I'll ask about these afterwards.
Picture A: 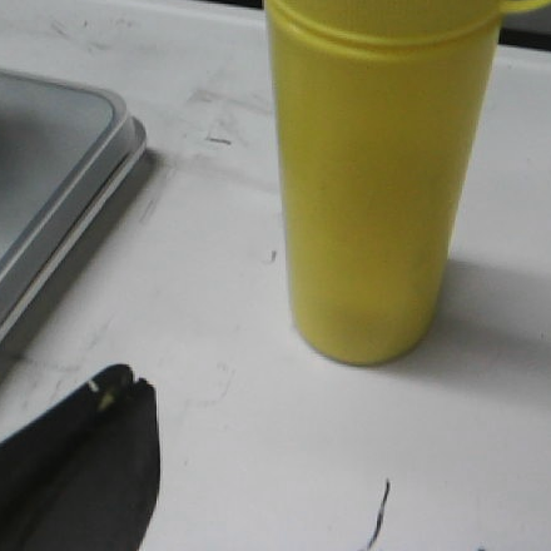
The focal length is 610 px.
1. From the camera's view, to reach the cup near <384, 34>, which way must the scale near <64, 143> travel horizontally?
right
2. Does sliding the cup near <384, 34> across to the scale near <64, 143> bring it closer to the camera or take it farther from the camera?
farther
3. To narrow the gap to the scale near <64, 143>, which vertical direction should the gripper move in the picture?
up
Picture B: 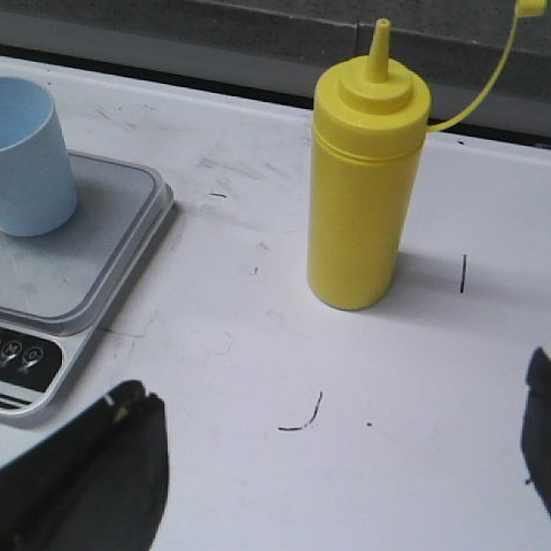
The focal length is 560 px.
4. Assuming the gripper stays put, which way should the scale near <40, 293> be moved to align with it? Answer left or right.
right
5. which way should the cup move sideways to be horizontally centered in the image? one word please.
right
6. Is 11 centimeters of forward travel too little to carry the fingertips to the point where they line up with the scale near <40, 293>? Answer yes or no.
yes
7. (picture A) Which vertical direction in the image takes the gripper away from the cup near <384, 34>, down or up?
down
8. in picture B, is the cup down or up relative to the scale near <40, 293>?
up
